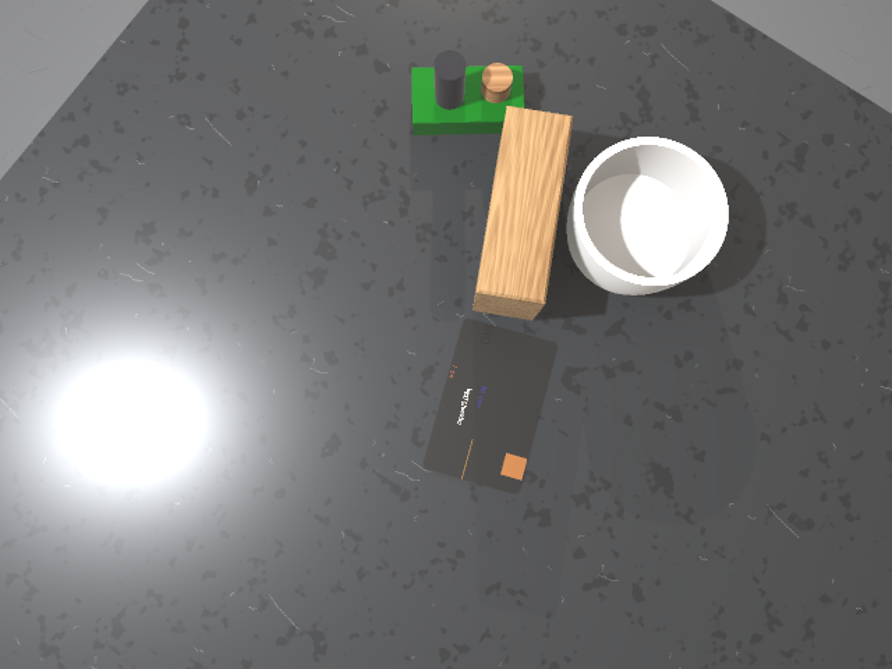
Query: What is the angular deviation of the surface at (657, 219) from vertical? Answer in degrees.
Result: 90 degrees
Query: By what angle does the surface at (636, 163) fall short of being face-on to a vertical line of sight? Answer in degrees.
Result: 85 degrees
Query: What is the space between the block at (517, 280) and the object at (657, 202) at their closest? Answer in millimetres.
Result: 8 mm
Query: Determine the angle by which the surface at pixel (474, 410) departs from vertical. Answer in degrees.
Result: 90 degrees
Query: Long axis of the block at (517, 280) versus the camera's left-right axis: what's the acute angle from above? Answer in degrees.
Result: 81 degrees
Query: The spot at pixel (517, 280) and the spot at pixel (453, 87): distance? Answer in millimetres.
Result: 111 mm
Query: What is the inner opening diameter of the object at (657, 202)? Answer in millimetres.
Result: 70 mm
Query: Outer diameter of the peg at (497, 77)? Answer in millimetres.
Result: 17 mm
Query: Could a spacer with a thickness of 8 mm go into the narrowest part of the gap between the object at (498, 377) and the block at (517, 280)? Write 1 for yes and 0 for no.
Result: 0
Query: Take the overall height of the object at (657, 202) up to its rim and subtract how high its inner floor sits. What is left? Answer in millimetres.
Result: 35 mm
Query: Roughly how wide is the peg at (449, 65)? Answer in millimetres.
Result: 17 mm
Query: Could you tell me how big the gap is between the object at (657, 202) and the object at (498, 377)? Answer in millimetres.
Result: 40 mm
